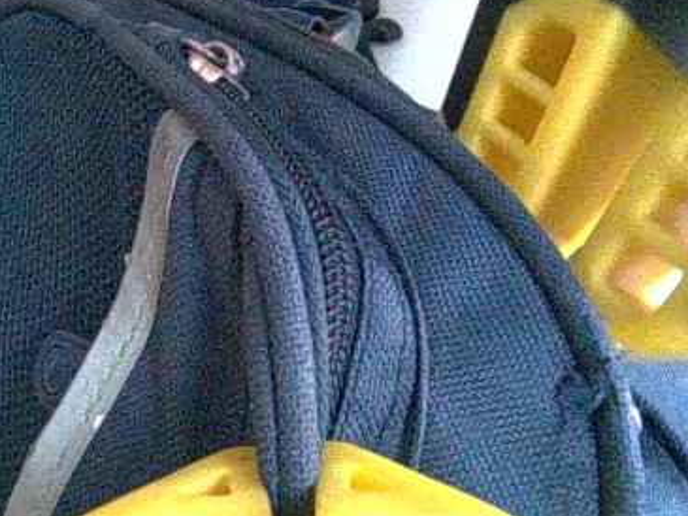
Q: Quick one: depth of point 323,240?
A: About 0.100 m
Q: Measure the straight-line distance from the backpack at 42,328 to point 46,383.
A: About 0.010 m
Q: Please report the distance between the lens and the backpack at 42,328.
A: About 0.131 m
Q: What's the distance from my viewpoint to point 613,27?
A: About 0.121 m
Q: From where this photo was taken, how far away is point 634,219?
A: About 0.123 m
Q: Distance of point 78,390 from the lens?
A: About 0.116 m
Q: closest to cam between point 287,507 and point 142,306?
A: Point 287,507
